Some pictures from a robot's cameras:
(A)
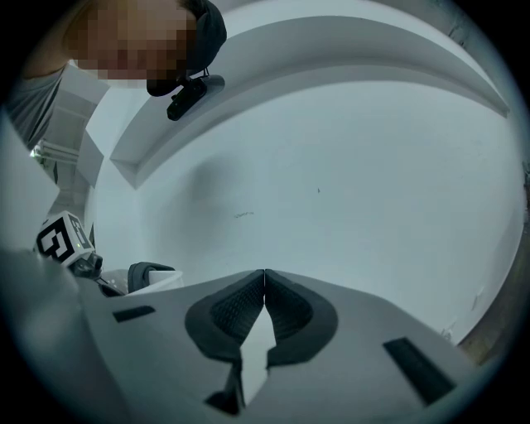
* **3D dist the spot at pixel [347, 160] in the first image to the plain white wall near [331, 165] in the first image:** 1.5 inches.
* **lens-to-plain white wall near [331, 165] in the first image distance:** 9.4 inches.
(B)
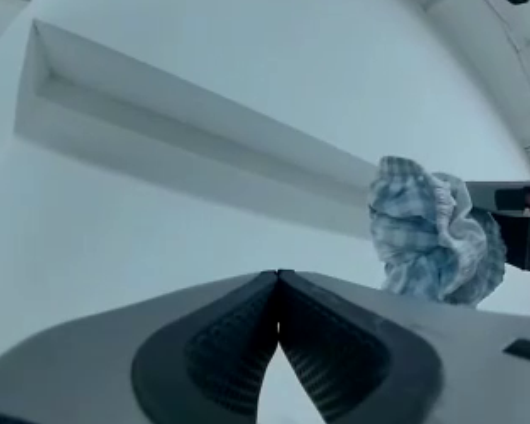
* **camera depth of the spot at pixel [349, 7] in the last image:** 27.5 inches.
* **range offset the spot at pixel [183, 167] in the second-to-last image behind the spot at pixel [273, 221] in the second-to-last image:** 3.3 inches.
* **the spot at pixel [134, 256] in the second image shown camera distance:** 17.8 inches.
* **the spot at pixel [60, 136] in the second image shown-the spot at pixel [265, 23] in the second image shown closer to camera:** The spot at pixel [60, 136] in the second image shown.
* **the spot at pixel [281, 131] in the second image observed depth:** 19.3 inches.
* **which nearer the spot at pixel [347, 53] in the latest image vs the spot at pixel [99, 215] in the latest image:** The spot at pixel [99, 215] in the latest image.
